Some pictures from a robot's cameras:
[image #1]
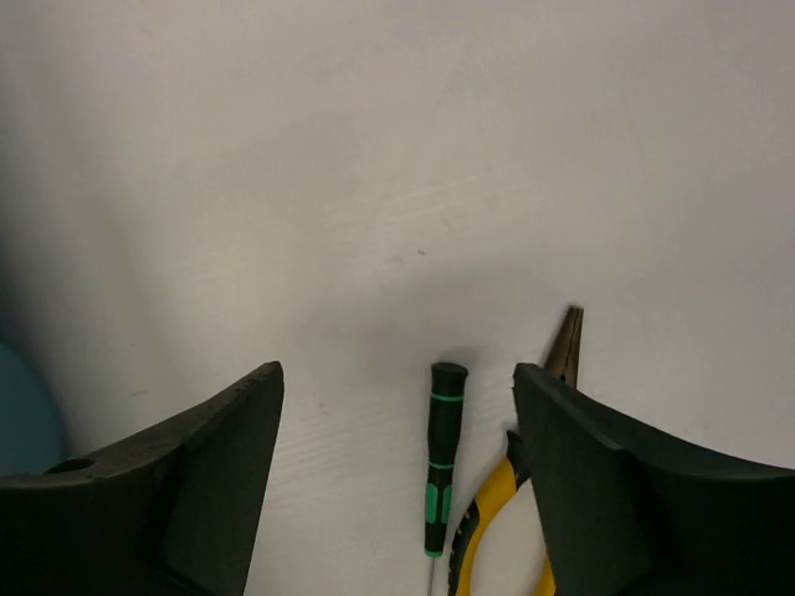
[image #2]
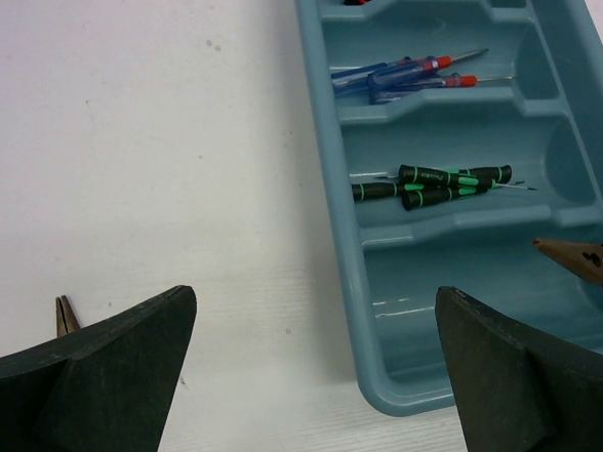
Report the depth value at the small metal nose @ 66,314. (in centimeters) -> Somewhere near 32.1 cm.
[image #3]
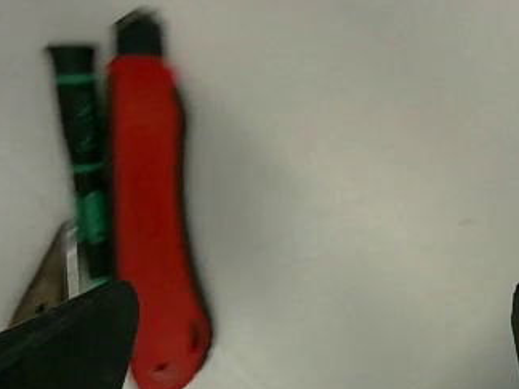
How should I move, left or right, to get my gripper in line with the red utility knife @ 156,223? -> Easy: left.
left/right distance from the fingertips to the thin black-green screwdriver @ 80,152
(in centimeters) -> Just about 9.8 cm to the left.
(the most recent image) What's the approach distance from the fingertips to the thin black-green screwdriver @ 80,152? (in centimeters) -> That'd be 9.4 cm.
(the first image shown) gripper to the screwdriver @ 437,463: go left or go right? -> It's right for the screwdriver @ 437,463.
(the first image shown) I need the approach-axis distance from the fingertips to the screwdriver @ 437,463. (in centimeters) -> About 1.6 cm along the axis.
